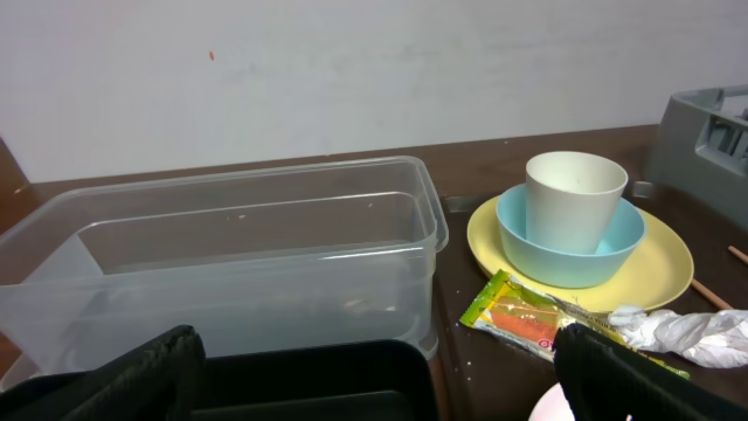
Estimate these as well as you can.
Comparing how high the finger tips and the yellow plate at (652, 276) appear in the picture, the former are lower.
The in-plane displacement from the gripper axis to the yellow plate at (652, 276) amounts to 8.9 in to the right and 4.4 in down.
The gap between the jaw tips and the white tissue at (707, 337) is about 10.2 in.
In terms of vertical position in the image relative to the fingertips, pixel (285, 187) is further up.
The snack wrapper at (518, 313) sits 11.2 in from the camera.
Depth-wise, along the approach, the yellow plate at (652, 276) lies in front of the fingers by 7.3 in.
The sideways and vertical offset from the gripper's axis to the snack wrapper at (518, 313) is 4.2 in to the right and 4.8 in down.
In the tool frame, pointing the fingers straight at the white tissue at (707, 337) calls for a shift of 8.3 in to the right and 4.1 in down.
